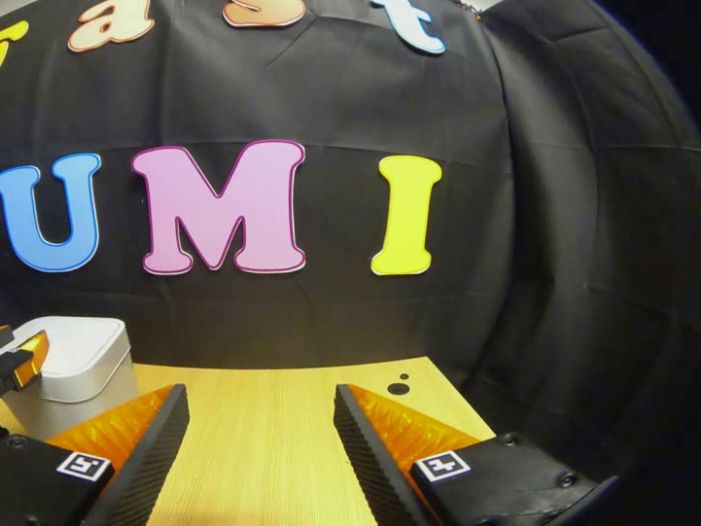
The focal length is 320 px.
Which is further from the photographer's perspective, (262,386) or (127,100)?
(262,386)

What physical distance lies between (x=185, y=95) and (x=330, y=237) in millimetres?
504

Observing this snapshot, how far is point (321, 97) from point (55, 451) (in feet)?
2.544

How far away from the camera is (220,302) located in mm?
666

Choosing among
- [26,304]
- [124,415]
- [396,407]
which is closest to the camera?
[124,415]

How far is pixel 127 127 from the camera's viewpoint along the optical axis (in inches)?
19.45

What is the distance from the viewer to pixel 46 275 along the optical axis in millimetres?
483

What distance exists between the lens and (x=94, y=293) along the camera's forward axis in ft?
1.819

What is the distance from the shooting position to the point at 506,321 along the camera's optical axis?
38.13 inches

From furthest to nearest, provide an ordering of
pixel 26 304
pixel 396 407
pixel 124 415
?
pixel 26 304 > pixel 396 407 > pixel 124 415

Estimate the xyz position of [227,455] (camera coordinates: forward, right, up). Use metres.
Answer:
(0.434, -0.192, -0.409)

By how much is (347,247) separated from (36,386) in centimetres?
68.0

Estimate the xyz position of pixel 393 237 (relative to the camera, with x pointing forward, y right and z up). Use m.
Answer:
(0.770, 0.109, 0.070)

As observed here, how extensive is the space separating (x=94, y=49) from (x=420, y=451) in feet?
3.202

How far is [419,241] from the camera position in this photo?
80.1 cm

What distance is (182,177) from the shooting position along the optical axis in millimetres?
561

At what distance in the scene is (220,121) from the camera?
564 millimetres

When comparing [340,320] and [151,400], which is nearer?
[151,400]

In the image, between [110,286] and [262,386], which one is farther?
[262,386]

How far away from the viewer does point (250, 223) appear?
63.7cm

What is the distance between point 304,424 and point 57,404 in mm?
485

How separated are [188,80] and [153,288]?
0.572 meters

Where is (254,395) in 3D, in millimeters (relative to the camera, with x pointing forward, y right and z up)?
(651, -209, -362)
